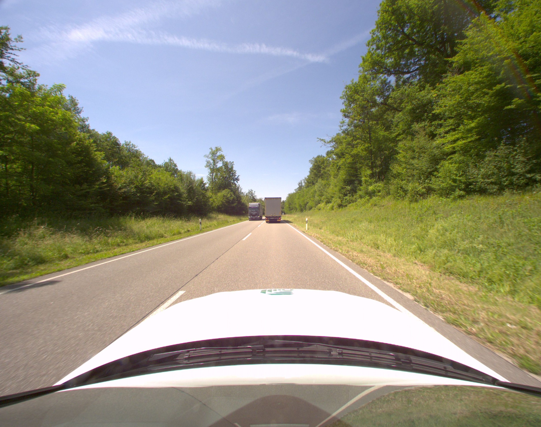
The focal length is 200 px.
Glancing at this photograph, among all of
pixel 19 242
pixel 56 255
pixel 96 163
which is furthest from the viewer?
pixel 96 163

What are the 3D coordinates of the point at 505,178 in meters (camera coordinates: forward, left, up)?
(8.64, -9.88, 1.42)

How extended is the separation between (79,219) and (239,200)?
6063 cm

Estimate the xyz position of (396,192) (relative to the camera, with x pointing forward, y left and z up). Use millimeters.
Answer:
(17710, -10715, 1729)

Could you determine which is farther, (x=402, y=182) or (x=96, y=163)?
(x=96, y=163)

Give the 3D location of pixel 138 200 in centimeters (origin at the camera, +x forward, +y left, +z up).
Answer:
(1973, 1320, 116)

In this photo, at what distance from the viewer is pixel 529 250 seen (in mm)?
5092

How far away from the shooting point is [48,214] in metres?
12.3

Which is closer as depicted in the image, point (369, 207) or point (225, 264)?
point (225, 264)

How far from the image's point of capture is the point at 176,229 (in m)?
16.9

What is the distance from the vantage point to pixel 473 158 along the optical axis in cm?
1076

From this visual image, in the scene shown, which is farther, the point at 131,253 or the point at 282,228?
the point at 282,228

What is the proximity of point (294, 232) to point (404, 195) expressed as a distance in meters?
10.1

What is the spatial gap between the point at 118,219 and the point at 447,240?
19859 millimetres

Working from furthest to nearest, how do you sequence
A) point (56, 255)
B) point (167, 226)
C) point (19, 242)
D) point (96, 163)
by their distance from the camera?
point (96, 163), point (167, 226), point (19, 242), point (56, 255)

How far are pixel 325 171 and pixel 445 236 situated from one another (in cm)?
4687

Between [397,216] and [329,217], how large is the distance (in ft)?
46.1

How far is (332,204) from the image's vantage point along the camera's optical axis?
33.5 metres

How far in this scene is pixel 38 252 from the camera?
7.37m

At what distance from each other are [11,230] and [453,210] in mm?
20444

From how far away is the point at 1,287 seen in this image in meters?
4.56

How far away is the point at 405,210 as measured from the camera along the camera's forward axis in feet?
44.7

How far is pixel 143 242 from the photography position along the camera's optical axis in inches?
473
